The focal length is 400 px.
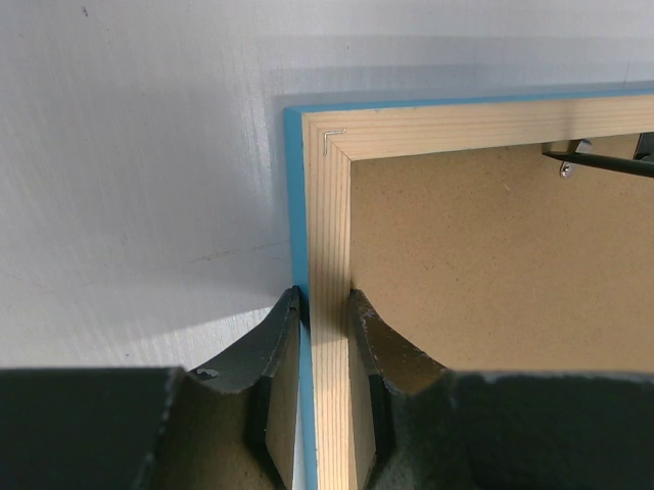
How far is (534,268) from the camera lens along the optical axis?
17.8 centimetres

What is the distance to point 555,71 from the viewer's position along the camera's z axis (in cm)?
15.3

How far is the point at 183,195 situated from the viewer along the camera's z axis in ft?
0.41

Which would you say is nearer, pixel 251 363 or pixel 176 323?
pixel 251 363

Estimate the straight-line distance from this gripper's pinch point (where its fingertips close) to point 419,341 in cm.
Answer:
5.2

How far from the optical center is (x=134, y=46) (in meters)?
0.11

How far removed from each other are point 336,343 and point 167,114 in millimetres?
95

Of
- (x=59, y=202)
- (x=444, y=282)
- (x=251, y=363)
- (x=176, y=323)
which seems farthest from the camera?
(x=444, y=282)

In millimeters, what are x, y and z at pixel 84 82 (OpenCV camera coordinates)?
(-66, -46, 107)

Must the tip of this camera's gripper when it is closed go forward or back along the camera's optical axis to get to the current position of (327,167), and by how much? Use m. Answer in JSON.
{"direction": "back", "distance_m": 0.031}

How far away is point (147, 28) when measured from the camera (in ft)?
0.35

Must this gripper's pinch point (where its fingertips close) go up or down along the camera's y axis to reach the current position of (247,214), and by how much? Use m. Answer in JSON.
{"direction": "up", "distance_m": 0.029}

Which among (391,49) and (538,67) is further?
(538,67)

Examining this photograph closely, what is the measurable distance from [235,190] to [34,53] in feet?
0.20

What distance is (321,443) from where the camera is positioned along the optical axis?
168mm

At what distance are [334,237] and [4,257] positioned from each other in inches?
3.88

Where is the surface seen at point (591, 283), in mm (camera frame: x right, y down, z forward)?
(129, 16, 196)

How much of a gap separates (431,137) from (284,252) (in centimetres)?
6.4

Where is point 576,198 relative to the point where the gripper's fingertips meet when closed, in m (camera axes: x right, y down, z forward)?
(0.107, -0.040, 0.020)

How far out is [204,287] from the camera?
0.14 m

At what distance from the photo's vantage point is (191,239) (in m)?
0.13

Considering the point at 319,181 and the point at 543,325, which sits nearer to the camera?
the point at 319,181

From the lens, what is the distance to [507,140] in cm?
13.3

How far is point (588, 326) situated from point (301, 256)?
16.9 cm

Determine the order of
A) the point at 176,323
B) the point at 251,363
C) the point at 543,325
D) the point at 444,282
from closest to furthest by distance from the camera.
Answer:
the point at 251,363
the point at 176,323
the point at 444,282
the point at 543,325

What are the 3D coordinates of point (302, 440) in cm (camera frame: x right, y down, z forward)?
(-1.2, 8.4, 17.7)
